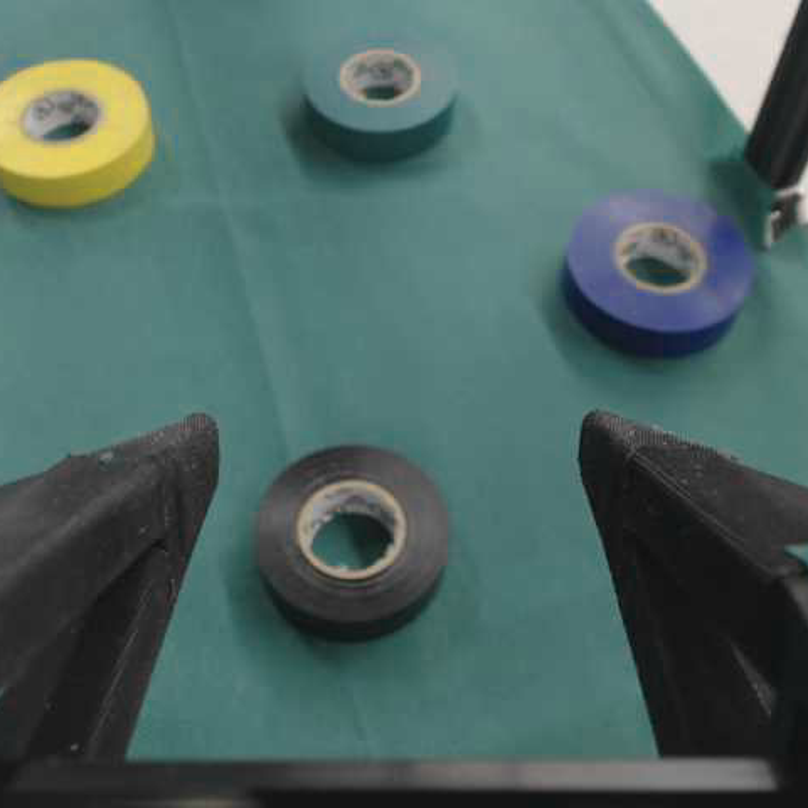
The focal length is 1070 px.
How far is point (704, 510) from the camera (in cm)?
11.4
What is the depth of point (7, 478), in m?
0.399
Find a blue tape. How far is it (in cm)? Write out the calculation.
Position in the image: (642, 318)
Endpoints: (567, 253), (745, 297)
Apparent size = sqrt((745 - 567)^2 + (297 - 253)^2) = 183 px
Real size ≈ 7.3 cm
Depth = focal length * real size / apparent size = 1070 * 7.3 / 183 = 42.7 cm
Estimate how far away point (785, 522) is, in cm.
10.9
